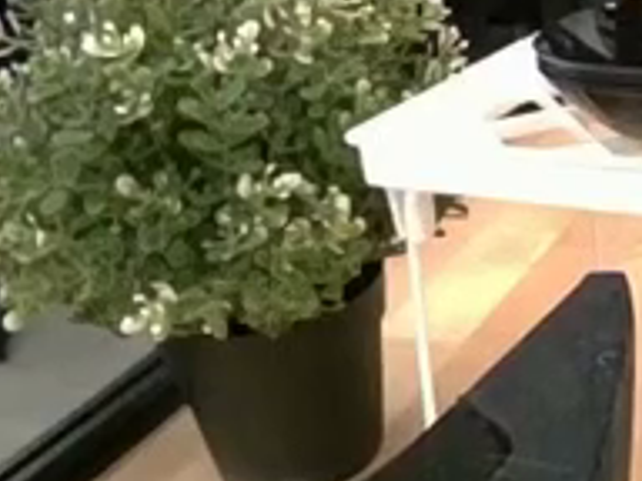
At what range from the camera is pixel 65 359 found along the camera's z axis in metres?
2.768

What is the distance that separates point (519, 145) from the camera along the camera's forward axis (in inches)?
11.91

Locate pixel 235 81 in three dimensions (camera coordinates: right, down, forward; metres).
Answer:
(-0.023, -0.046, 0.324)

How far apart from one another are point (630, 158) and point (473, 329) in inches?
9.96

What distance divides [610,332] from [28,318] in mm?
302

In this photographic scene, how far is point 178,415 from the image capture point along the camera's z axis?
501mm

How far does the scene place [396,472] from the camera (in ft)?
0.223

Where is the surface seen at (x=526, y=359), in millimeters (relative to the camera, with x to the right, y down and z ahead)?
(16, 9, 83)

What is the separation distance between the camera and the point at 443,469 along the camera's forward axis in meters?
0.067

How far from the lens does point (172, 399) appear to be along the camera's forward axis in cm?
50.6

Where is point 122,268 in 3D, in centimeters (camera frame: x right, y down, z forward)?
(-5.7, 0.8, 34.9)

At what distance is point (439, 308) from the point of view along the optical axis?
548 mm

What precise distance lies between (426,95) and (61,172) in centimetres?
11.0

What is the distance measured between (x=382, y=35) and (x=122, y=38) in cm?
8.0

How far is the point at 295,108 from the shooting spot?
0.333 metres

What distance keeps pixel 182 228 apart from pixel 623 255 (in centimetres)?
29.9

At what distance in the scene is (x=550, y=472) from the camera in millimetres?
65
